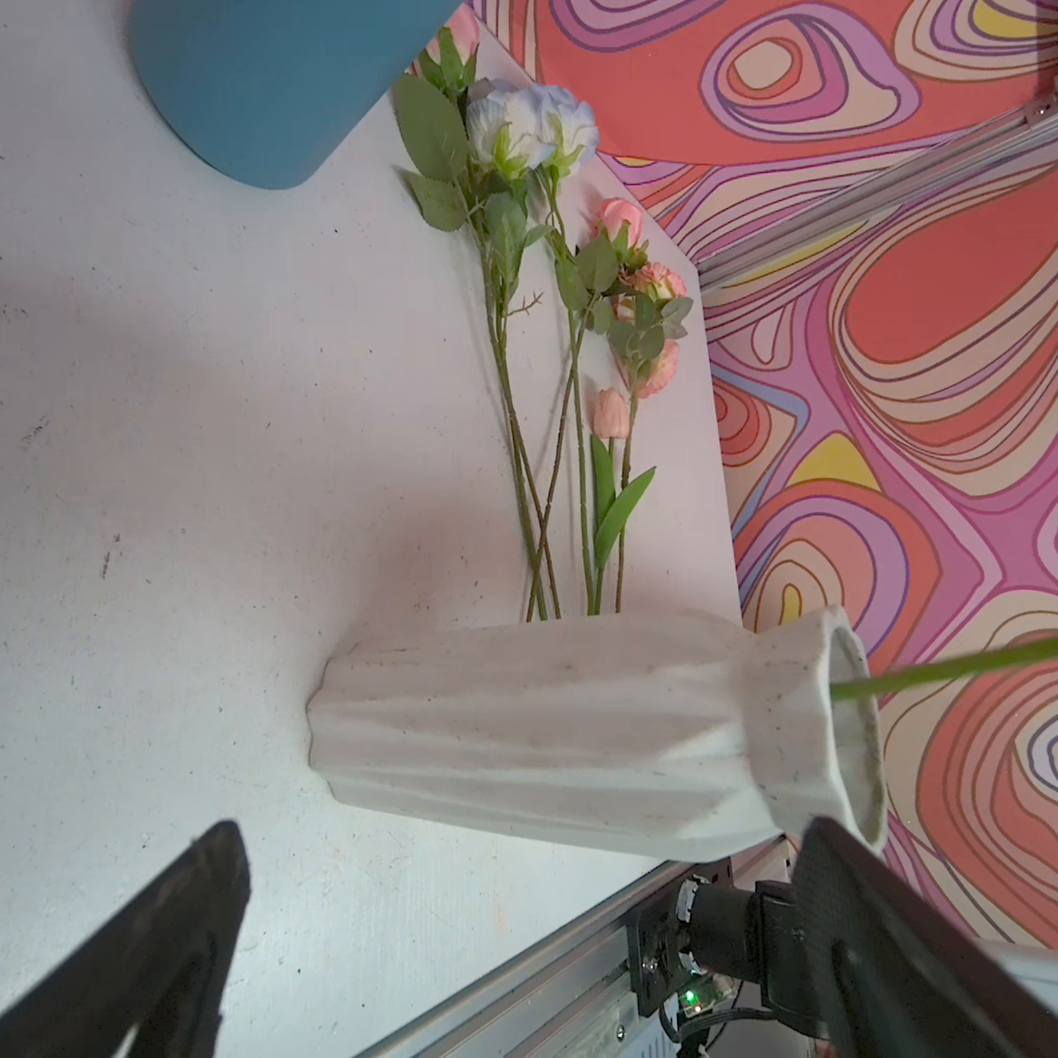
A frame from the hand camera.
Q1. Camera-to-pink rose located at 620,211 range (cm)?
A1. 63.4

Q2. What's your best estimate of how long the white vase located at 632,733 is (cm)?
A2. 23.9

